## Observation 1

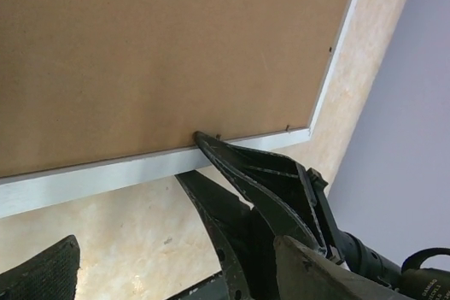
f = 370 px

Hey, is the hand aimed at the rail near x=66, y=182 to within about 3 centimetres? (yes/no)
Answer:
No
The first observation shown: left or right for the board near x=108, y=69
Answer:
left
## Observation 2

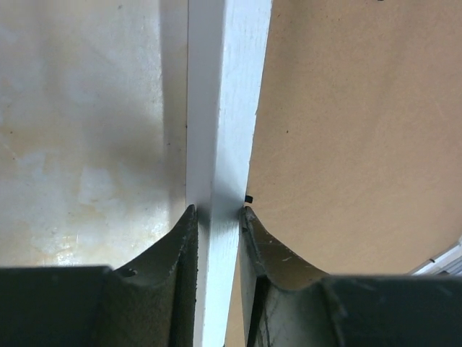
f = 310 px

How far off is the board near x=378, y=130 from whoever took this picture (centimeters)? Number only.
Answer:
21.7
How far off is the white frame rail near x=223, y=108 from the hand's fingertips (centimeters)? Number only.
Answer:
5.6
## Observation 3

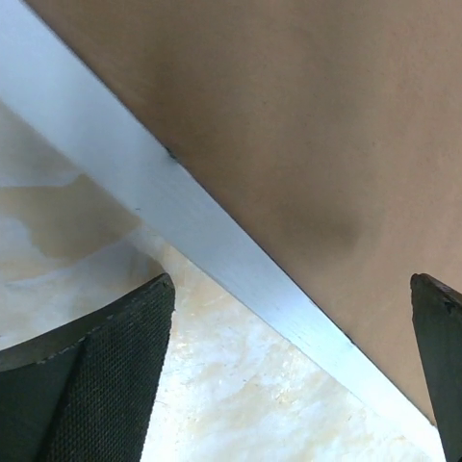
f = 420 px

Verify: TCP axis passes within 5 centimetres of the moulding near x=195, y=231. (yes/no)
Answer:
Yes
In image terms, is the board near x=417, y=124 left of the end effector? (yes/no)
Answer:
No
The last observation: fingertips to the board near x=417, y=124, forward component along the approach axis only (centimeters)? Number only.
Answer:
6.1
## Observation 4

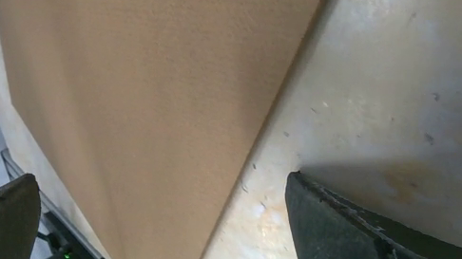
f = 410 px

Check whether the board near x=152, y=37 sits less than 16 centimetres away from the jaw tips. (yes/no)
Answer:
Yes
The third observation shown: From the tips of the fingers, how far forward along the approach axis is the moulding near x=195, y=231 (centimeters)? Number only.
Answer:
1.2
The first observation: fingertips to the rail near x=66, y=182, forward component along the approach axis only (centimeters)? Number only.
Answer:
4.9
